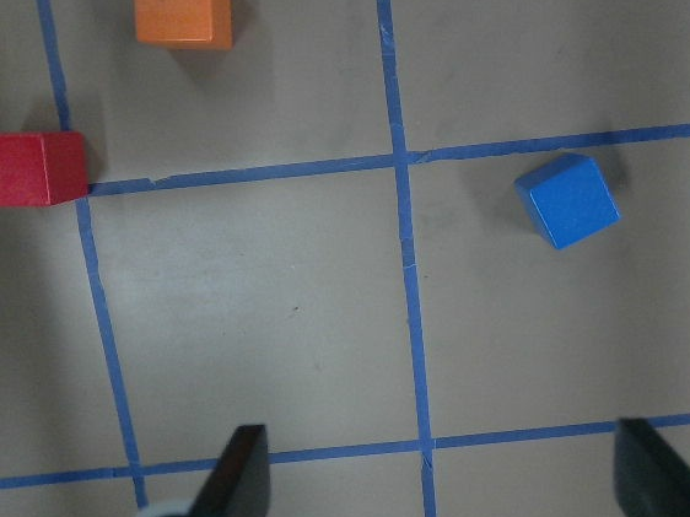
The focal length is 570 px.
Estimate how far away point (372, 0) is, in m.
0.41
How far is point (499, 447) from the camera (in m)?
0.48
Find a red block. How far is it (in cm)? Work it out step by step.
Location: (42, 163)
Endpoints: (43, 133), (43, 205)
Apparent span = 205 − 133 = 72 px
True span ≈ 4.9 cm
Depth = focal length × true span ÷ apparent span = 570 × 4.9 ÷ 72 = 38.8 cm
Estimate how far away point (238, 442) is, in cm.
13.4
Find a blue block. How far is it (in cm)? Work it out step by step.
Location: (566, 197)
Endpoints: (549, 163), (586, 236)
Apparent span = √((586 − 549)² + (236 − 163)²) = 82 px
True span ≈ 5.9 cm
Depth = focal length × true span ÷ apparent span = 570 × 5.9 ÷ 82 = 41.0 cm
